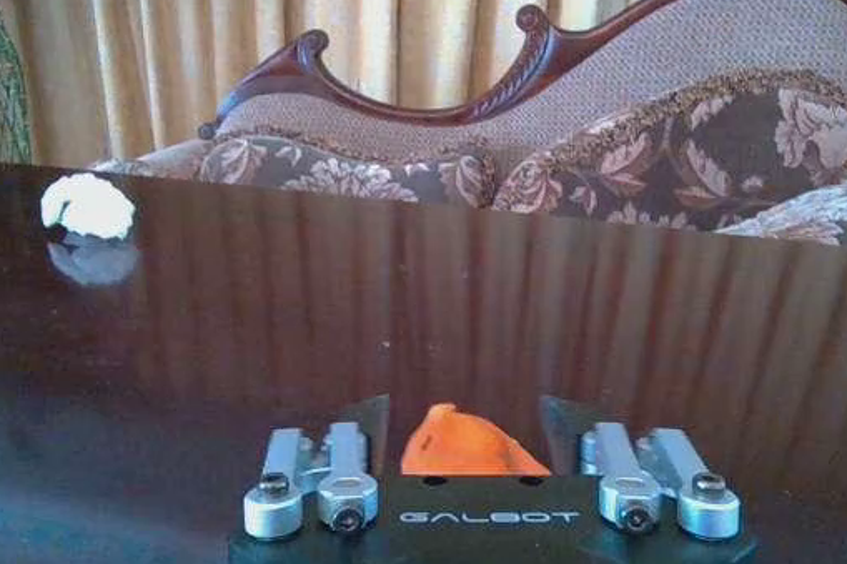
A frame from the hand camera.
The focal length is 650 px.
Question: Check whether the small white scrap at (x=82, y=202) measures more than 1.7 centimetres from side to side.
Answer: yes

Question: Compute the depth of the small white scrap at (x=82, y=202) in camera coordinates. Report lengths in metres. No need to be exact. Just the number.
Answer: 0.42

